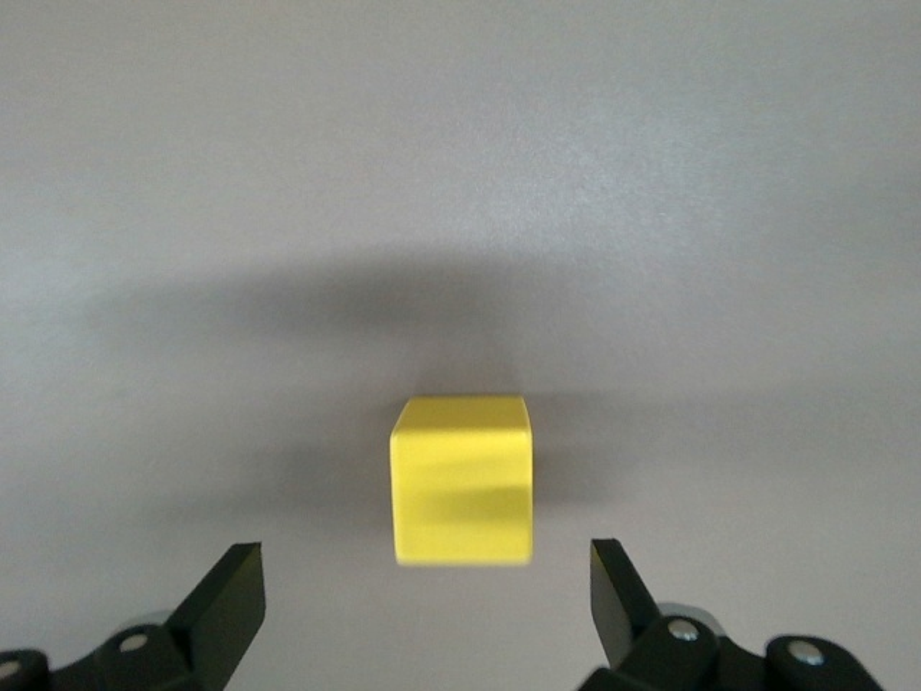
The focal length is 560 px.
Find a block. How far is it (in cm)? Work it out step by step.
Position in the image: (464, 478)
Edge pixels: (390, 480), (533, 480)
Size in pixels = 533 - 390 = 143 px
Real size ≈ 4.8 cm
Depth = focal length * real size / size in pixels = 560 * 4.8 / 143 = 18.8 cm
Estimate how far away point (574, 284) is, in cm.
22.7
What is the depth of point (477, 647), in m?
0.258
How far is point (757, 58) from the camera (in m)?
0.208
